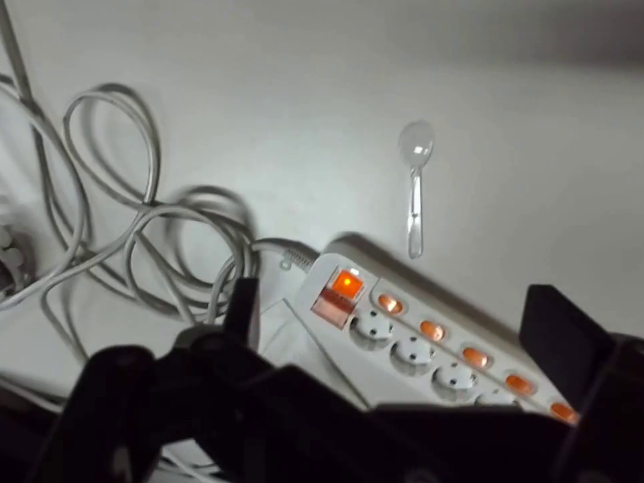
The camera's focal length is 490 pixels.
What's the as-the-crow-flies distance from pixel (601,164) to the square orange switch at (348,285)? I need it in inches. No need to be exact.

~9 inches.

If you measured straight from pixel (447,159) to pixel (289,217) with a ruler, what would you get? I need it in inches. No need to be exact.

~6 inches.

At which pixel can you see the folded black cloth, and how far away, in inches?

Not in view.

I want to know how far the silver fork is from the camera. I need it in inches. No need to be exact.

Not visible.

